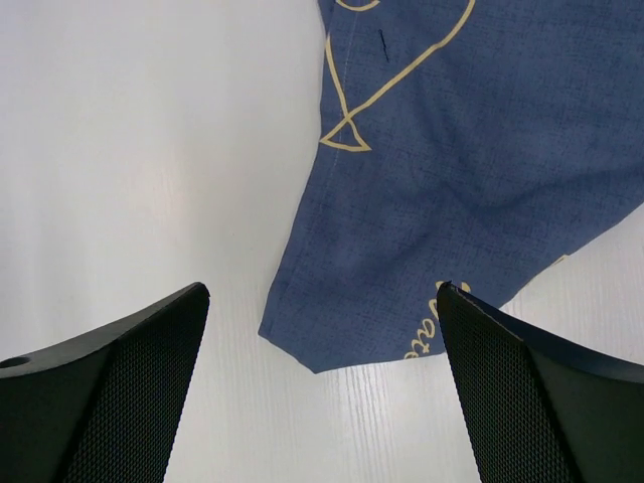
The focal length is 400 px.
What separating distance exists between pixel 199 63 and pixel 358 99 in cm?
15.2

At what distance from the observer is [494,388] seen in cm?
10.0

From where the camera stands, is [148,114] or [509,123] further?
[148,114]

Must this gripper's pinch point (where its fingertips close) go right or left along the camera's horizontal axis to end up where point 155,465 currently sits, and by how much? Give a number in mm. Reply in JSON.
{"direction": "left", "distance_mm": 44}

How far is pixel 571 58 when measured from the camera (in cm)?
30.4

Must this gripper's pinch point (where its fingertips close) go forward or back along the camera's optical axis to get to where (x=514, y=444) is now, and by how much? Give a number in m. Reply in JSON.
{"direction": "back", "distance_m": 0.060}

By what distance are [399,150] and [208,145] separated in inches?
6.65

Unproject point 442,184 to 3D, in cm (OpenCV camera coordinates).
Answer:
(9.7, -4.5, 31.3)

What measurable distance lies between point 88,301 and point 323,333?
0.231 m

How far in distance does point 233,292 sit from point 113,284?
0.120 metres

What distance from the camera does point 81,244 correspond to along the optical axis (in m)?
0.376

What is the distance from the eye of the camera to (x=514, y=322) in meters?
0.104

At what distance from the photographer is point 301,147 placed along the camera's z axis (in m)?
0.340

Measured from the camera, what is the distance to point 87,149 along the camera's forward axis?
1.234 feet

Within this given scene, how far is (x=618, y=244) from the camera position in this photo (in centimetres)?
29.7

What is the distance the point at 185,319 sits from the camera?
0.416 ft

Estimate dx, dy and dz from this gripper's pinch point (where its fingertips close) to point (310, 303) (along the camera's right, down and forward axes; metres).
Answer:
(-0.007, 0.034, 0.172)

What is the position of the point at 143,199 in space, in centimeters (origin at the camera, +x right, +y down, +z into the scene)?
(-16.4, -3.8, 36.5)

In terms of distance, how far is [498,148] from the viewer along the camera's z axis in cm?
30.6

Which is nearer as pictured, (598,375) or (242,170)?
(598,375)

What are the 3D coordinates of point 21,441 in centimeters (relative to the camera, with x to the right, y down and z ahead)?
(-4.7, 3.2, 6.2)

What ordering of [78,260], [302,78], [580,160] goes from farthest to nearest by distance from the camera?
[78,260] > [302,78] > [580,160]

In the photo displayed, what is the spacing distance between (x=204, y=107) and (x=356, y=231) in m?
0.179

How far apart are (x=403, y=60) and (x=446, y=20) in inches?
1.88

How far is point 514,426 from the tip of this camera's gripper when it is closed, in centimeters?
8.0

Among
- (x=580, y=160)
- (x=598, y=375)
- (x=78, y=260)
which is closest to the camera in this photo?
(x=598, y=375)
